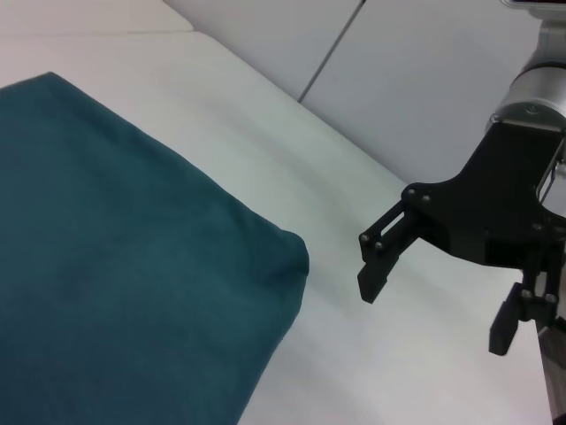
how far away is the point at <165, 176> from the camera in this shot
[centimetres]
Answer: 42.3 cm
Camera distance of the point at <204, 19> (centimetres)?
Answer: 80.8 cm
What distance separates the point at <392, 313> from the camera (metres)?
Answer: 0.460 m
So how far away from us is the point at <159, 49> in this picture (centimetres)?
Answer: 63.4 cm
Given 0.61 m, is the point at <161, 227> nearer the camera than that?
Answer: yep
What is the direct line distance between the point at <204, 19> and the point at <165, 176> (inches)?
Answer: 18.3 in
